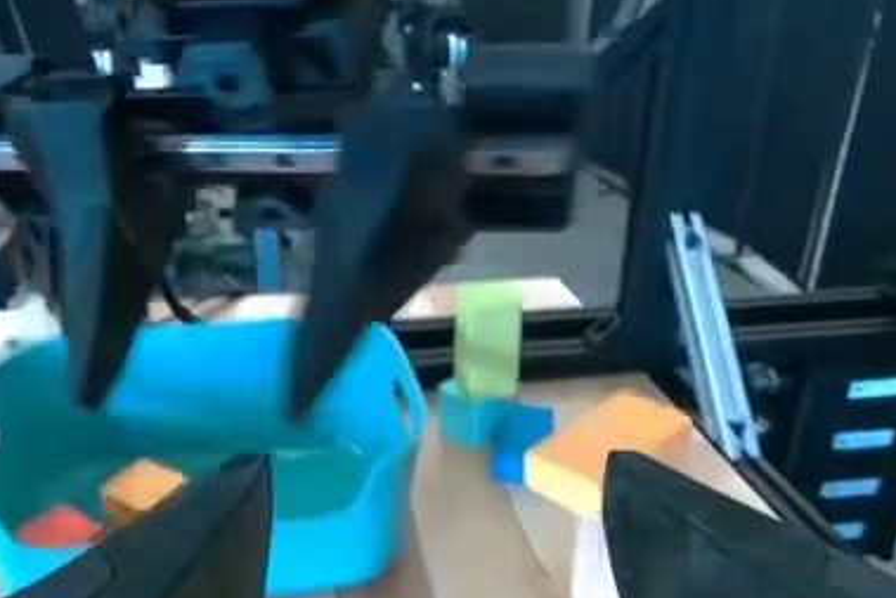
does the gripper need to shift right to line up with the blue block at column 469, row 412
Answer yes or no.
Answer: yes
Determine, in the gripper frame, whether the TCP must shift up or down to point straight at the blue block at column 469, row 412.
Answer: down
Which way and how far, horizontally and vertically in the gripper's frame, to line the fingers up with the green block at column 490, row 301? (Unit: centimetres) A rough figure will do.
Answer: right 5 cm, down 6 cm
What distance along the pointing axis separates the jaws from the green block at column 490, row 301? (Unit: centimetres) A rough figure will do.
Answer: about 31 cm
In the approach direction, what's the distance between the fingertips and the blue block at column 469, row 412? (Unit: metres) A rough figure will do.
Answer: about 0.31 m
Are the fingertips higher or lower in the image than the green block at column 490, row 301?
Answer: lower
